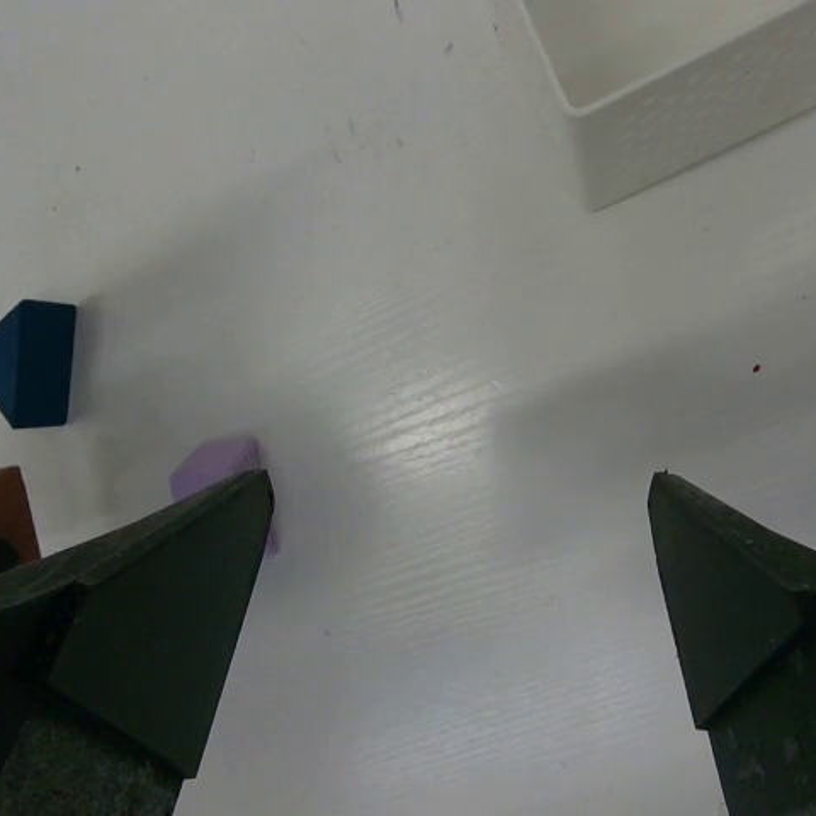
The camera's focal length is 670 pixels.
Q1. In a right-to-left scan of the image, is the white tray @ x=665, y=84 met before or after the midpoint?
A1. before

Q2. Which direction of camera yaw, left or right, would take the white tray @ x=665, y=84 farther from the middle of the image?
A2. left

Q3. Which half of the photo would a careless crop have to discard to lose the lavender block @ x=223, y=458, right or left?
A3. left

